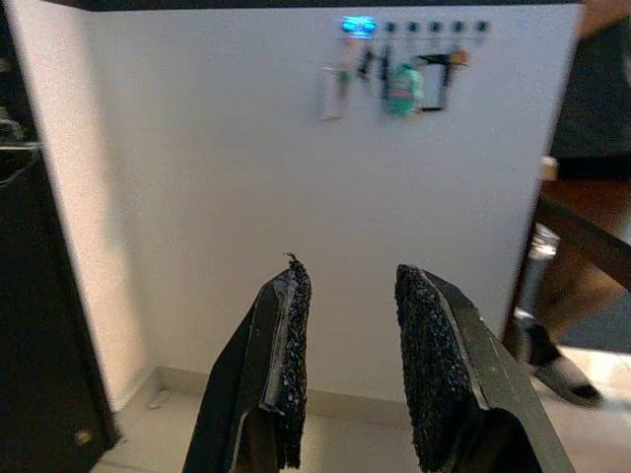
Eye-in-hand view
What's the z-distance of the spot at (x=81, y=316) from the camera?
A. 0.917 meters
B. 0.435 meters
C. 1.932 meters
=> A
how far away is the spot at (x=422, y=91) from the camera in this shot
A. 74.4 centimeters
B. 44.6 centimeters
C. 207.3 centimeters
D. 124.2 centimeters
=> A
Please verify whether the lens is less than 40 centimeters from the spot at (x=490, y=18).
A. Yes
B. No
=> B
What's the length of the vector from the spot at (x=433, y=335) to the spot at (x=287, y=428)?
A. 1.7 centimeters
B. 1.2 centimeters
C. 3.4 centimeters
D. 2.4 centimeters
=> C
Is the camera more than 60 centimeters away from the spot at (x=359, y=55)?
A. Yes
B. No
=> A
